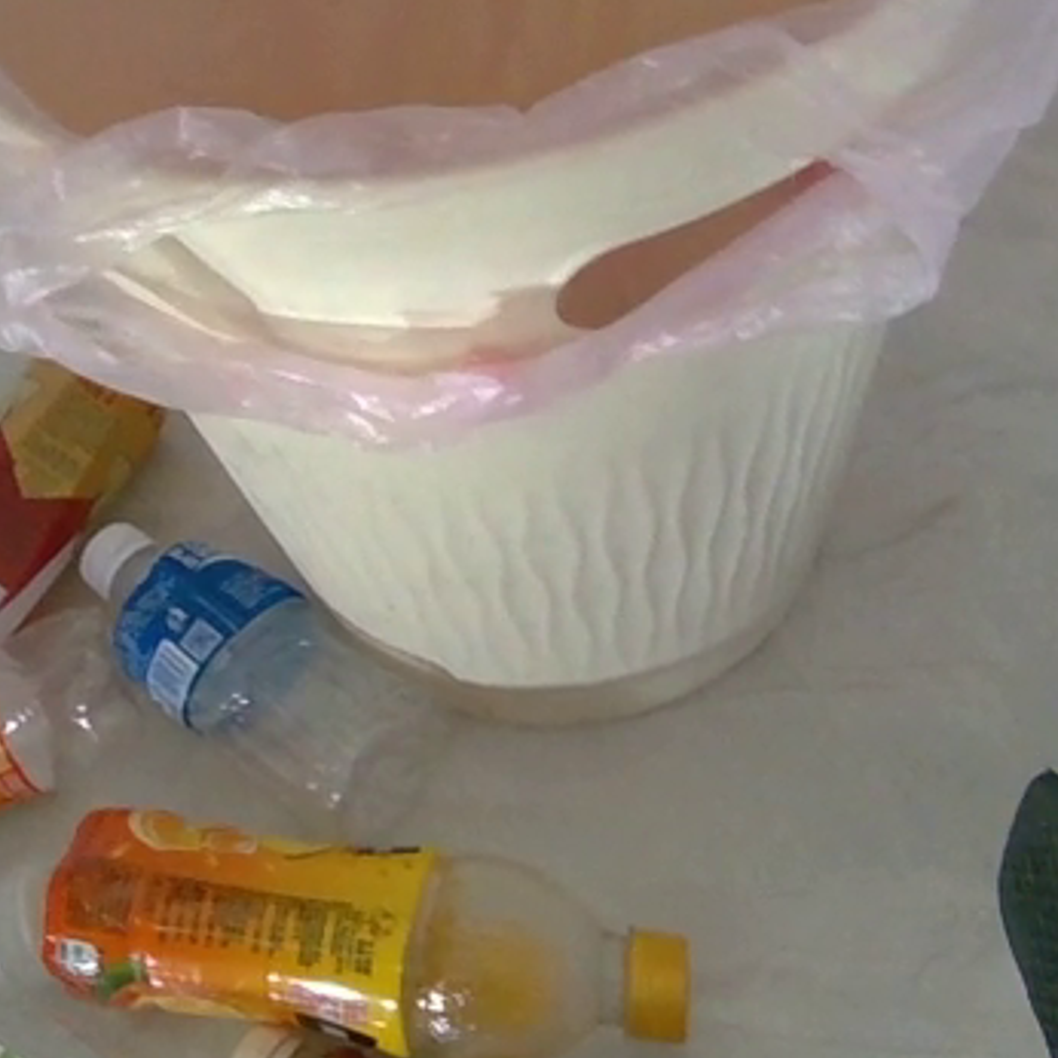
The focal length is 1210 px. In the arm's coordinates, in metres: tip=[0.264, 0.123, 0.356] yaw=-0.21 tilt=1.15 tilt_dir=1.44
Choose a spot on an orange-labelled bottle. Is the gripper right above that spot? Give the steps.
Orange-labelled bottle: pixel (313, 924)
Where the gripper would land: below the picture
Error right in the picture: about -0.081 m
Error up in the picture: about 0.076 m
Picture right, in the arm's axes = (cos(yaw), sin(yaw)) = (cos(-0.21), sin(-0.21)) = (0.978, -0.208)
Picture up, in the arm's axes = (-sin(yaw), cos(yaw)) = (0.208, 0.978)
Move = error right * picture right + error up * picture up = -0.081 * (0.978, -0.208) + 0.076 * (0.208, 0.978) = (-0.063, 0.091) m
Goal = tip + move = (0.264, 0.123) + (-0.063, 0.091) = (0.201, 0.214) m
Length of the move = sqrt((-0.063)^2 + 0.091^2) = 0.111 m
Lined up (within 0.02 m)? 0.111 >= 0.02, so no
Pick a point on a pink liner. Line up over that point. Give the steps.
Pink liner: pixel (429, 392)
Where the gripper would land: below the picture
Error right in the picture: about -0.011 m
Error up in the picture: about 0.121 m
Picture right, in the arm's axes = (cos(yaw), sin(yaw)) = (cos(-0.21), sin(-0.21)) = (0.978, -0.208)
Picture up, in the arm's axes = (-sin(yaw), cos(yaw)) = (0.208, 0.978)
Move = error right * picture right + error up * picture up = -0.011 * (0.978, -0.208) + 0.121 * (0.208, 0.978) = (0.014, 0.121) m
Goal = tip + move = (0.264, 0.123) + (0.014, 0.121) = (0.278, 0.244) m
Length of the move = sqrt(0.014^2 + 0.121^2) = 0.122 m
Lined up to begin with (within 0.02 m)? 0.122 >= 0.02, so no
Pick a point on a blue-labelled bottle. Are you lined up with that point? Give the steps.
Blue-labelled bottle: pixel (221, 649)
Where the gripper would land: below the picture
Error right in the picture: about -0.117 m
Error up in the picture: about 0.172 m
Picture right, in the arm's axes = (cos(yaw), sin(yaw)) = (cos(-0.21), sin(-0.21)) = (0.978, -0.208)
Picture up, in the arm's axes = (-sin(yaw), cos(yaw)) = (0.208, 0.978)
Move = error right * picture right + error up * picture up = -0.117 * (0.978, -0.208) + 0.172 * (0.208, 0.978) = (-0.079, 0.193) m
Goal = tip + move = (0.264, 0.123) + (-0.079, 0.193) = (0.185, 0.316) m
Length of the move = sqrt((-0.079)^2 + 0.193^2) = 0.209 m
Lined up (within 0.02 m)? 0.209 >= 0.02, so no
